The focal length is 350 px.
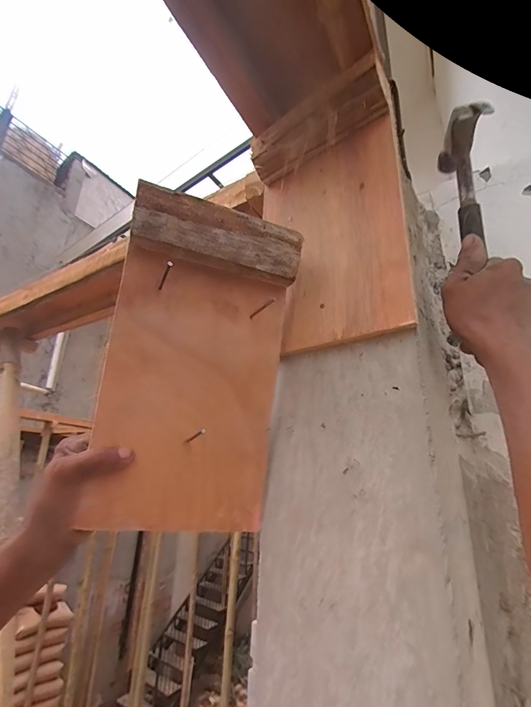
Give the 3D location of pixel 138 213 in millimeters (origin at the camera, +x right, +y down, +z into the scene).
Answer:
(-123, -135, 337)

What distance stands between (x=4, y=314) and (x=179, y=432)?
4.048 ft

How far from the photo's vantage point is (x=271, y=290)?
0.408 meters

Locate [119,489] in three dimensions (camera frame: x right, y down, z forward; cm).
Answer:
(-13.9, 12.9, 32.6)

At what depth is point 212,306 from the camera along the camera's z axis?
1.257 ft

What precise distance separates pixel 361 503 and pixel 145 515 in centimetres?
20.1

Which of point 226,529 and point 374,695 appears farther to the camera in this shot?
point 226,529

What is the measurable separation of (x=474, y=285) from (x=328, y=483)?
22.4cm

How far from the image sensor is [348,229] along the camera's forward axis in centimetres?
40.6

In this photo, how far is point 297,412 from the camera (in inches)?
15.15

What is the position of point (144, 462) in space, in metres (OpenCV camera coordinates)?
(-0.119, 0.108, 0.341)

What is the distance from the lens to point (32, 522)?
0.942 feet

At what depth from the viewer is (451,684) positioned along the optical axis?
0.793 ft

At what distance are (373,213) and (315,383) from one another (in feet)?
0.643

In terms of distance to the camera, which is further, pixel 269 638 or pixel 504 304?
pixel 269 638

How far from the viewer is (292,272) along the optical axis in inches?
15.55

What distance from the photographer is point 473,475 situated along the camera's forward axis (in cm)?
35.6

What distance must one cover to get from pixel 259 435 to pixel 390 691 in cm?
22.5

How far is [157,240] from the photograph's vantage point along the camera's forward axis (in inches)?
13.65

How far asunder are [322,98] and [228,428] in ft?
1.396

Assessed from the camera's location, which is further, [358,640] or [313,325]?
[313,325]
